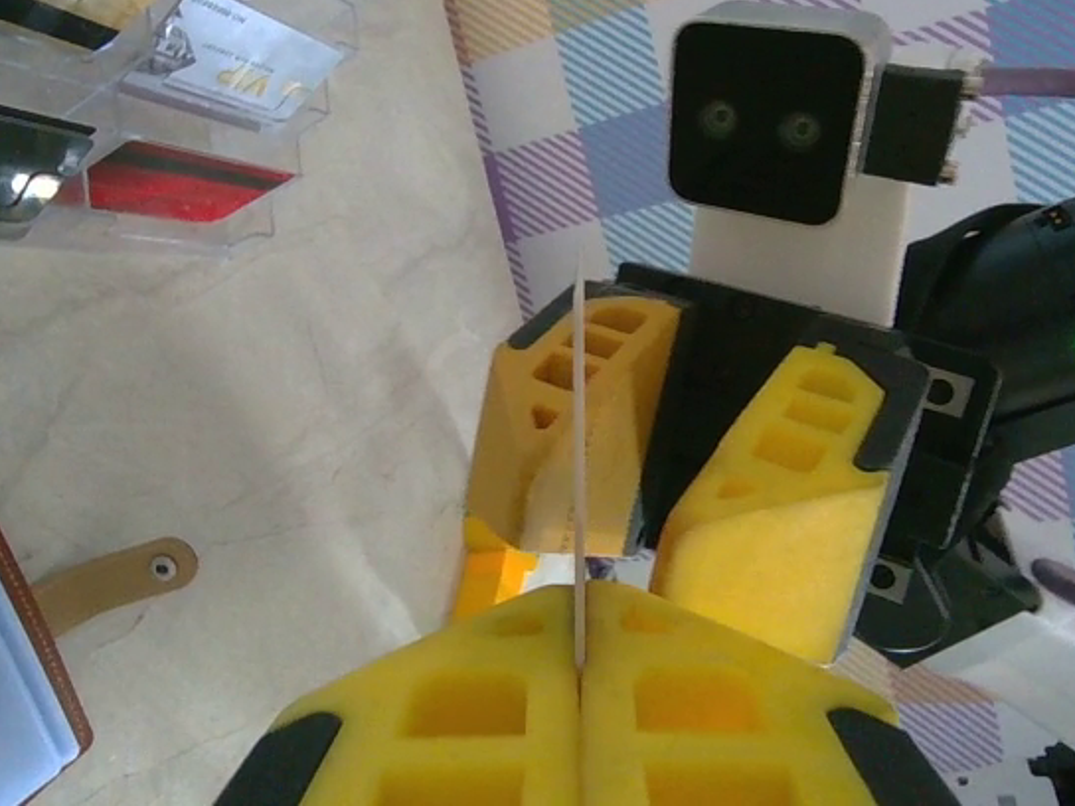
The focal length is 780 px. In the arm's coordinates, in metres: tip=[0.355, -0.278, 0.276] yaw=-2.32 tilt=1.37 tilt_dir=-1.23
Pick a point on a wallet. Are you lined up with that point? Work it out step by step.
Wallet: at (0, 639)
Where the gripper would land if it went straight down: left of the image
Error right in the image ≈ 0.081 m
Error up in the image ≈ 0.037 m
Image right, in the arm's axes = (cos(yaw), sin(yaw)) = (cos(-2.32), sin(-2.32)) = (-0.681, -0.732)
Image up, in the arm's axes = (-sin(yaw), cos(yaw)) = (0.732, -0.681)
Move = error right × image right + error up × image up = 0.081 × (-0.681, -0.732) + 0.037 × (0.732, -0.681) = (-0.028, -0.084) m
Target = tip + move = (0.355, -0.278) + (-0.028, -0.084) = (0.327, -0.362) m
Distance to move = √((-0.028)² + (-0.084)²) = 0.089 m
Lined up (within 0.02 m)? 0.089 ≥ 0.02, so no
